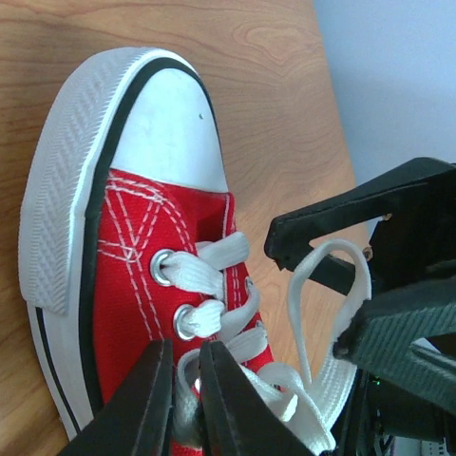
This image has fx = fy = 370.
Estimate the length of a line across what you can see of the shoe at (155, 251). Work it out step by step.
Actual size ~ 7.0 cm
Opposite edges: (21, 289), (236, 229)
Size in the image = sqrt((236 - 21)**2 + (289 - 229)**2) = 223 px
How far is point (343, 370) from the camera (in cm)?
11.1
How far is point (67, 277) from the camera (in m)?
0.09
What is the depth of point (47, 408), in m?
0.11
